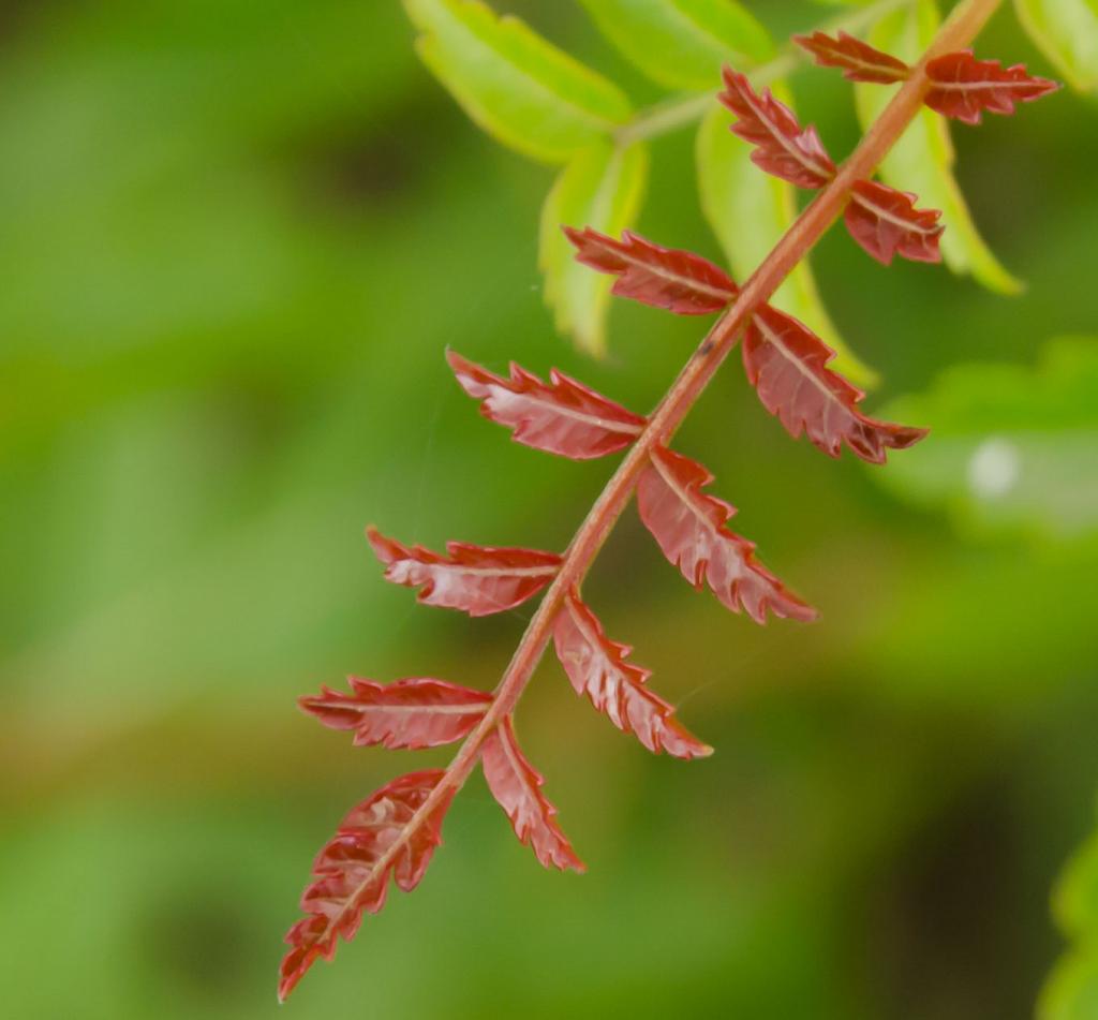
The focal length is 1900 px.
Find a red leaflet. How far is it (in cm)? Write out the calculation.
Pixel: (364, 870)
Opposite edges: (278, 994), (439, 769)
Apparent span = √((439 - 278)² + (994 - 769)²) = 277 px
Physical span ≈ 2.3 cm
Depth = focal length × physical span / apparent span = 1900 × 2.3 / 277 = 15.8 cm
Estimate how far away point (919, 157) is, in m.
0.20
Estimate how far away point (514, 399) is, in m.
0.16
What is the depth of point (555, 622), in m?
0.16
